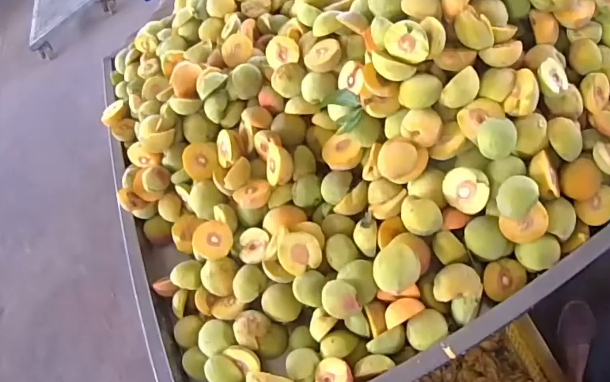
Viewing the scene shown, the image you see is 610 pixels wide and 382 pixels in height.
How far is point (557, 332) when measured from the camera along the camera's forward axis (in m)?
0.877

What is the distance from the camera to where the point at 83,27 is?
92.69 inches

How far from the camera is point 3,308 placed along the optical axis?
143.6 cm

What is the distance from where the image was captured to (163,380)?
0.635 meters

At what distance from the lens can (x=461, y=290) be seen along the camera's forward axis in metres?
0.561

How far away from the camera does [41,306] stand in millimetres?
1425

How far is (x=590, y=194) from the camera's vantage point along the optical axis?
55.8 centimetres

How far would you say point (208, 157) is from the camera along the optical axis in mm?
793

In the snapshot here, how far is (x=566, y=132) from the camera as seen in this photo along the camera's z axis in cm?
56.1
